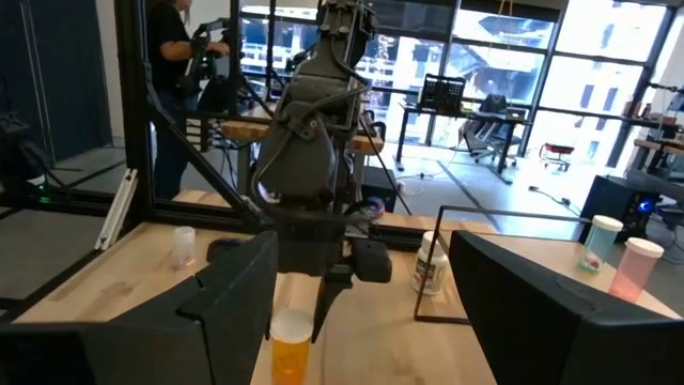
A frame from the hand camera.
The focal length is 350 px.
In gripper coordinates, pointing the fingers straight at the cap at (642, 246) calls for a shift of 27 centimetres right and 11 centimetres down.
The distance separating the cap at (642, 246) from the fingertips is 34 centimetres.
